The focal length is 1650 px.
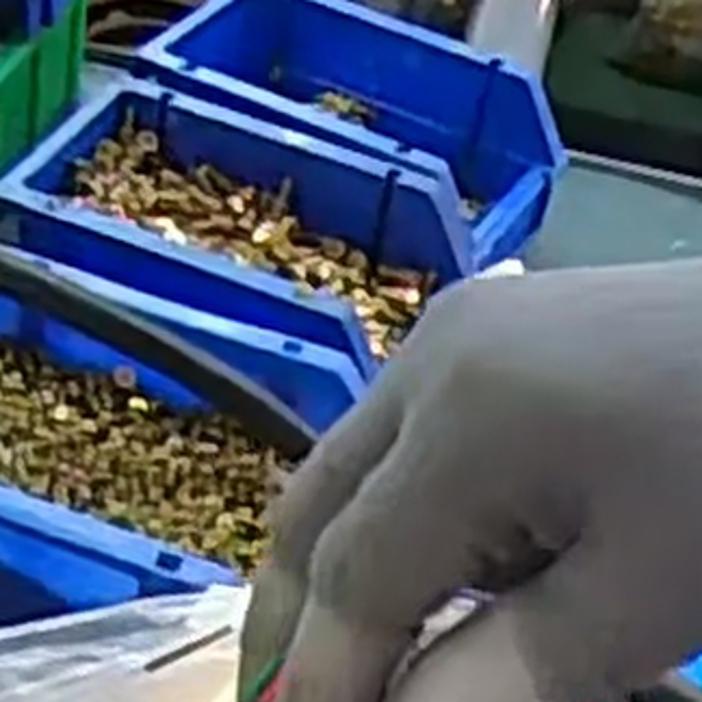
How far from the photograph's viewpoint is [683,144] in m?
2.023

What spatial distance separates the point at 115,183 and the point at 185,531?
169 mm

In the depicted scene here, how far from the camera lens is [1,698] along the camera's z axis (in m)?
0.351

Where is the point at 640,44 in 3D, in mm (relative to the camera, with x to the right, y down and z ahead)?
(387, -413, 2276)

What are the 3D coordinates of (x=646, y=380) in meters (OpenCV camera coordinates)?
(0.050, 0.005, 0.288)

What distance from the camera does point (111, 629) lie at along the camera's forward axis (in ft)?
1.182

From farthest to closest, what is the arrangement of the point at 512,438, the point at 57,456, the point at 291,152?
1. the point at 291,152
2. the point at 57,456
3. the point at 512,438

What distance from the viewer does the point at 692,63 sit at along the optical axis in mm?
2339

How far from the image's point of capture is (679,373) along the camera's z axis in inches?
11.38

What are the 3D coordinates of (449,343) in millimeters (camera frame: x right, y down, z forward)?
(17, -1, 299)

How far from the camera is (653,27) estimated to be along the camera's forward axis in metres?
2.263

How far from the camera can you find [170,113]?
0.643 metres

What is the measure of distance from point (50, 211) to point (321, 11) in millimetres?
194

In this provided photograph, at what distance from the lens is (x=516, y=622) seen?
0.291 meters

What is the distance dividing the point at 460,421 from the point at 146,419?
0.869 feet

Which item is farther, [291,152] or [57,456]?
[291,152]

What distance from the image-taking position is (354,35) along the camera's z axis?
2.383 feet

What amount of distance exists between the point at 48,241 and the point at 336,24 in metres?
0.208

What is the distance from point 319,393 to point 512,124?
230mm

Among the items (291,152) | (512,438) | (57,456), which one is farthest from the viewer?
(291,152)

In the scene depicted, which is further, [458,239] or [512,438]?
[458,239]

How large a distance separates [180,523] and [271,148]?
0.181m

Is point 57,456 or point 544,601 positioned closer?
point 544,601
